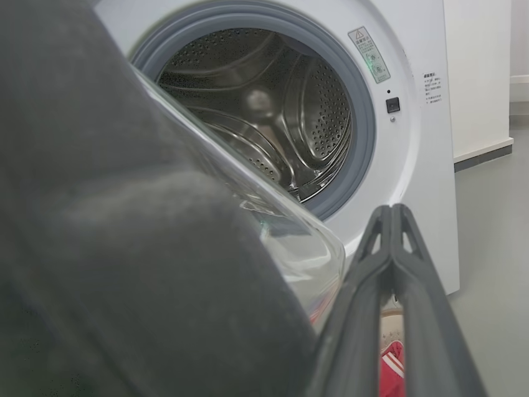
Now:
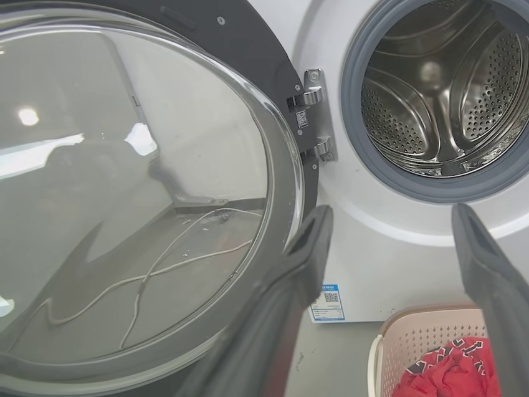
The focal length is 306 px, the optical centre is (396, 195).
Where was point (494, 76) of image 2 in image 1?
[325, 95]
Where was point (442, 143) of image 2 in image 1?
[295, 168]
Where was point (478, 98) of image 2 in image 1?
[317, 117]
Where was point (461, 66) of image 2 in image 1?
[287, 90]
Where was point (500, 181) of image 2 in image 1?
[337, 198]
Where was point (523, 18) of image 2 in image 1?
[303, 42]
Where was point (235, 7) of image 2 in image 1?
out of view
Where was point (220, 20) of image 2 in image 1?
out of view
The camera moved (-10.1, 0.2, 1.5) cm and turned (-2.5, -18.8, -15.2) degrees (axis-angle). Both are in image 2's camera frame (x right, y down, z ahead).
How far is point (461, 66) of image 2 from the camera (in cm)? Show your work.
In image 1: (287, 90)
Lens distortion: small
With the camera's turn undone = (287, 90) rotated by (2.5, 18.8, 15.2) degrees = (421, 69)
Parallax in x = 421 − 461 = -40 px
Pixels from centre = 421 − 396 = 25 px
Depth = (focal length × move right − pixels from centre × move ahead) ÷ parallax = (306 × (-10.1) − 25 × 1.5) ÷ (-40) = (-3090.6 − 37.5) ÷ (-40) = -3128.1 ÷ (-40) = 78.2 cm
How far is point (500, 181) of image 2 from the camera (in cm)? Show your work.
In image 1: (337, 198)
Lens distortion: small
With the camera's turn undone = (337, 198) rotated by (2.5, 18.8, 15.2) degrees = (440, 183)
Parallax in x = 440 − 500 = -60 px
Pixels from centre = 440 − 396 = 44 px
Depth = (focal length × move right − pixels from centre × move ahead) ÷ parallax = (306 × (-10.1) − 44 × 1.5) ÷ (-60) = (-3090.6 − 66) ÷ (-60) = -3156.6 ÷ (-60) = 52.6 cm
